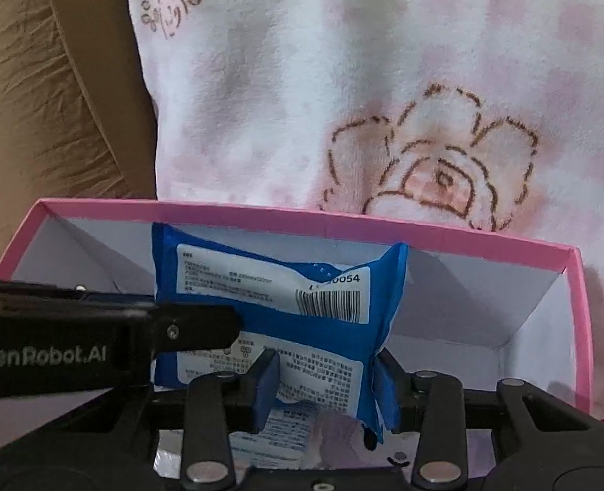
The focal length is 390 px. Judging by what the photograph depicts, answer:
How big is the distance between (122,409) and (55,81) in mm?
208

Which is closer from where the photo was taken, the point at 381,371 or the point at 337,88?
the point at 381,371

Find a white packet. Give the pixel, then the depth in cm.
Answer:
(288, 432), 15.1 cm

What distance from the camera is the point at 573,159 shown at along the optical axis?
0.382 feet

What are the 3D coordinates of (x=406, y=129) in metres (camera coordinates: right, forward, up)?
(0.039, 0.142, 0.044)

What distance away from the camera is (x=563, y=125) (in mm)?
112

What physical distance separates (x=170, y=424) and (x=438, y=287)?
11.1 cm

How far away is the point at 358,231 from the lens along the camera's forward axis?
0.135m

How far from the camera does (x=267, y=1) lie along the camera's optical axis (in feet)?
0.430

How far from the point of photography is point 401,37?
122 mm

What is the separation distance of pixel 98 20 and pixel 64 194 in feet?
0.375

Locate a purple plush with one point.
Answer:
[341, 437]

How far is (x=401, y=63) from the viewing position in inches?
5.06

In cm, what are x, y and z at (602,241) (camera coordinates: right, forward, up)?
(11.7, 12.3, 0.3)

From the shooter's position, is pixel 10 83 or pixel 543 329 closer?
pixel 543 329

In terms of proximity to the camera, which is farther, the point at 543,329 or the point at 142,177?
the point at 142,177

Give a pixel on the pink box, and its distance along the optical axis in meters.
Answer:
(484,239), 0.119 meters

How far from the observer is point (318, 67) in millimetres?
140

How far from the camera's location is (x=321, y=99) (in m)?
0.148

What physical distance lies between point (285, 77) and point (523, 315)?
141 millimetres
